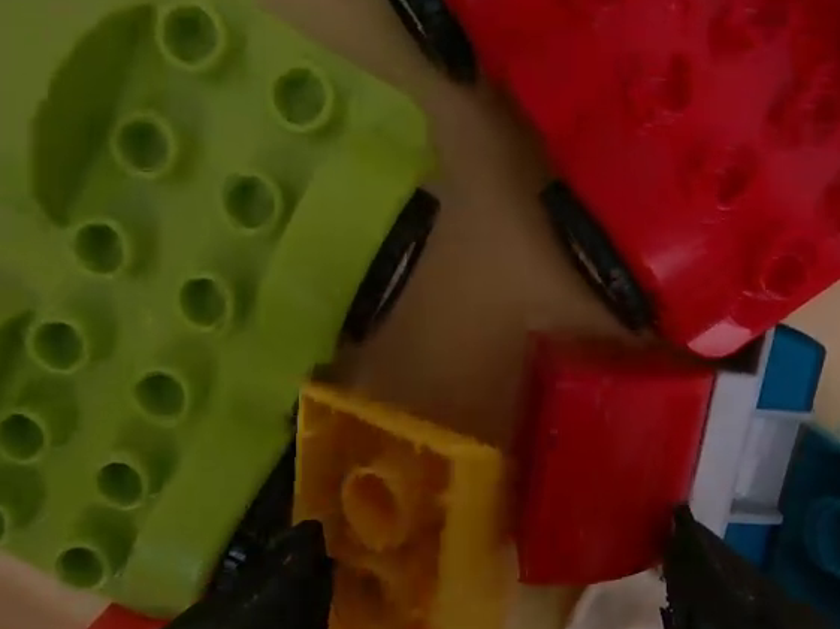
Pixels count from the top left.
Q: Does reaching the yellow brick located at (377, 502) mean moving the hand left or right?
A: left
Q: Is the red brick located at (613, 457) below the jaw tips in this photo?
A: no
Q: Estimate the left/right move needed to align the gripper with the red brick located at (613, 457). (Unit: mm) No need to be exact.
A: right by 18
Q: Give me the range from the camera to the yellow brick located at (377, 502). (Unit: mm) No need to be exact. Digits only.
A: 88
